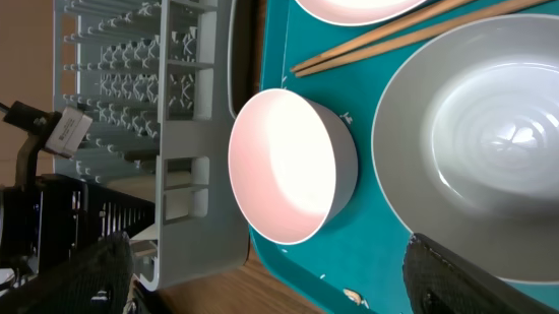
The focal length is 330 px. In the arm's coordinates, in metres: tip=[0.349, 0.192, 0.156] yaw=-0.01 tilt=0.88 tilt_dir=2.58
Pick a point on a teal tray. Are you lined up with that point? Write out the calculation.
Teal tray: at (354, 252)
Where the gripper would land if lowered vertically: (446, 184)
Error right in the picture ~ -0.070 m
Error up in the picture ~ -0.065 m
Picture right, in the arm's axes = (cos(yaw), sin(yaw)) = (cos(-0.01), sin(-0.01)) = (1.000, -0.010)
Picture up, in the arm's axes = (-sin(yaw), cos(yaw)) = (0.010, 1.000)
Move = error right * picture right + error up * picture up = -0.070 * (1.000, -0.010) + (-0.065) * (0.010, 1.000) = (-0.071, -0.064) m
Goal = tip + move = (0.349, 0.192) + (-0.071, -0.064) = (0.278, 0.128) m
Distance to move = sqrt((-0.071)**2 + (-0.064)**2) = 0.096 m
Lined up (within 0.02 m)? 0.096 >= 0.02, so no
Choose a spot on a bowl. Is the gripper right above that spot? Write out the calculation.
Bowl: at (293, 155)
Where the gripper would land if lowered vertically: (446, 184)
Error right in the picture ~ -0.131 m
Error up in the picture ~ 0.009 m
Picture right, in the arm's axes = (cos(yaw), sin(yaw)) = (cos(-0.01), sin(-0.01)) = (1.000, -0.010)
Picture up, in the arm's axes = (-sin(yaw), cos(yaw)) = (0.010, 1.000)
Move = error right * picture right + error up * picture up = -0.131 * (1.000, -0.010) + 0.009 * (0.010, 1.000) = (-0.131, 0.010) m
Goal = tip + move = (0.349, 0.192) + (-0.131, 0.010) = (0.218, 0.202) m
Distance to move = sqrt((-0.131)**2 + 0.010**2) = 0.131 m
Lined up (within 0.02 m)? 0.131 >= 0.02, so no
